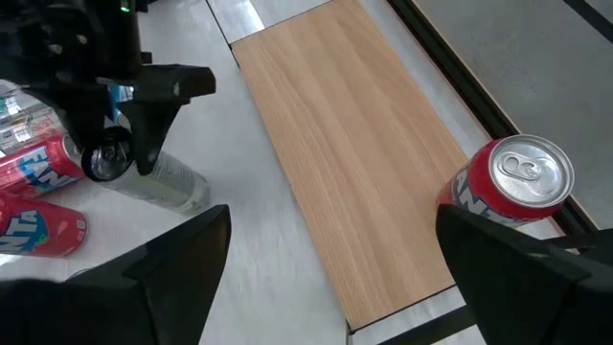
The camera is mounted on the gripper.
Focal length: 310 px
Question: Straight-line distance, the surface at (355, 292) to the surface at (160, 211)? (Unit: centimeters) Digits only.
Answer: 28.3

Question: Straight-line distance, the surface at (533, 73) to the surface at (456, 198)? (Unit: centimeters) Digits only.
Answer: 138.2

Question: Straight-line distance, the surface at (144, 251) to the surface at (292, 57)? (Unit: centimeters) Digits only.
Answer: 40.4

Question: Estimate the distance between the camera and the surface at (144, 251). (Unit: centimeters) Digits only.
Answer: 7.1

Question: Depth check: which is nearer the camera, the surface at (533, 73) or the surface at (456, 198)?
Answer: surface at (456, 198)

